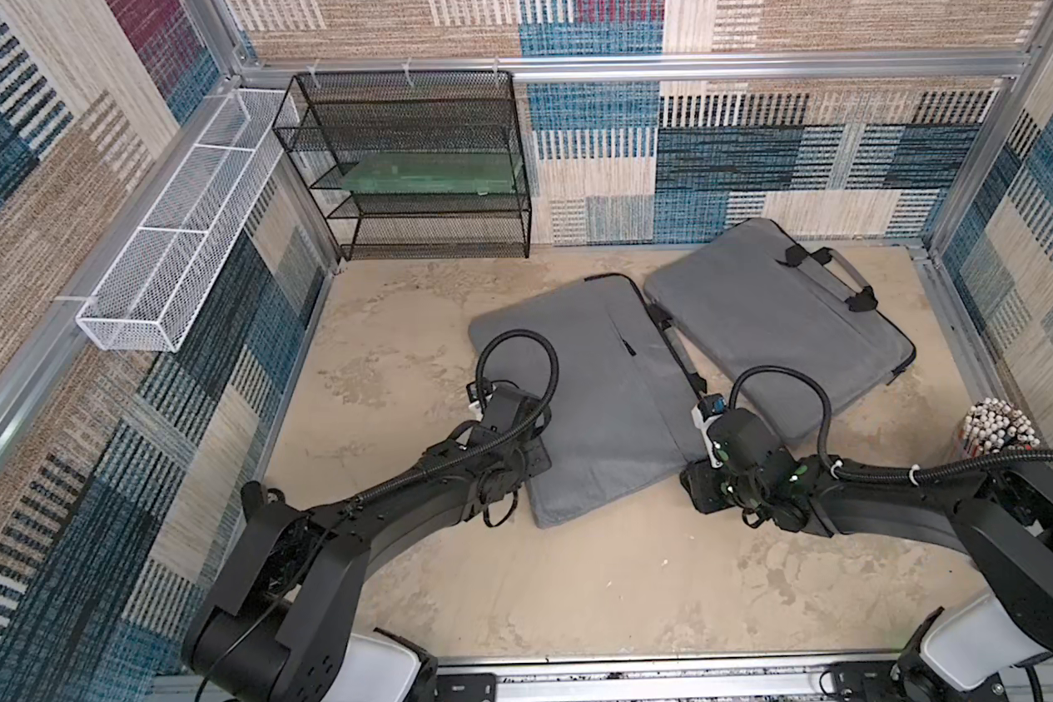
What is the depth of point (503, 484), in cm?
68.9
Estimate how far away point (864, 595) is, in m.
0.833
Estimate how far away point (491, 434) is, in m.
0.718
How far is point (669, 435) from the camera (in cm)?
93.9
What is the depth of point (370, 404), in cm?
102.3
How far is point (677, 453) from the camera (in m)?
0.919
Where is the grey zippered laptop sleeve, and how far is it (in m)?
(625, 417), 0.962 m
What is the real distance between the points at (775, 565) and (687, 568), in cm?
11.9
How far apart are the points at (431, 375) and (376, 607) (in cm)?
36.1
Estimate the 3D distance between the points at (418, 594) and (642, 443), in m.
0.363
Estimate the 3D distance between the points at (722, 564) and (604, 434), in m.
0.241
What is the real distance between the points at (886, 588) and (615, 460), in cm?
39.7
